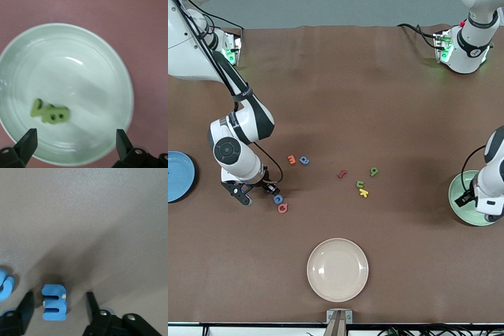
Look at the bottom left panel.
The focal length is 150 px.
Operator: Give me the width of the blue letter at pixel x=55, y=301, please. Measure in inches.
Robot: It's about 0.9 in across.
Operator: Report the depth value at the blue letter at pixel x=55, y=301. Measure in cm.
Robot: Roughly 14.8 cm.
